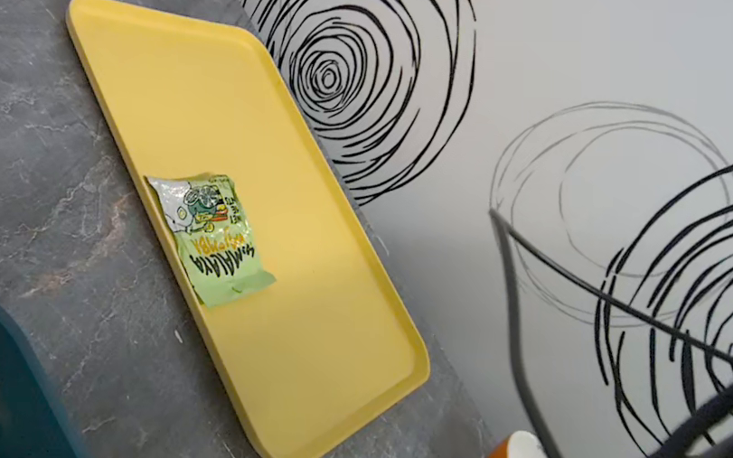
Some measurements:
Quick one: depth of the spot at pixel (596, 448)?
That's 0.713 m.
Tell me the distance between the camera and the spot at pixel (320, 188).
Maybe 0.626 m.
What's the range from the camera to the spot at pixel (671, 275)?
Maybe 0.670 m.
